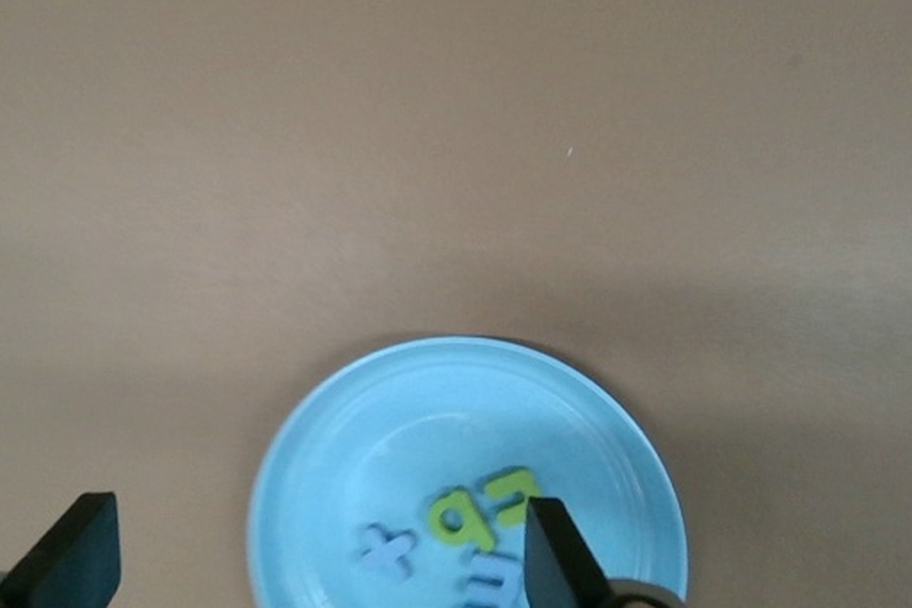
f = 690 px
Which direction and how far sideways to align the fingertips with the blue plate @ column 626, row 443? Measure in inches. Return JSON. Use signs: + is right.
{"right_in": 5.1}
In gripper-forward terms, how far away is the blue plate @ column 626, row 443 from the tips? Measure in inches. Return JSON.
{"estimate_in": 5.7}
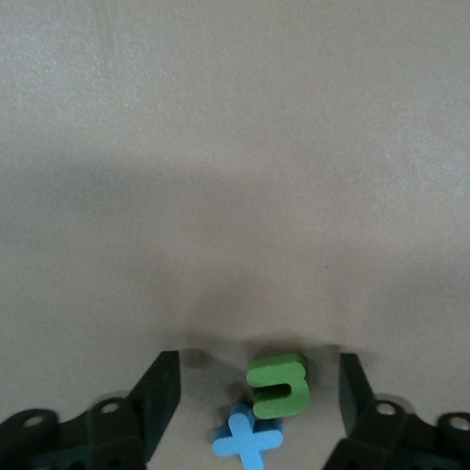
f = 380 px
Which direction and how far sideways to align the fingertips with the green letter @ column 279, row 385? Measure in inches. Return JSON. Count right as positive.
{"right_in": 0.4}
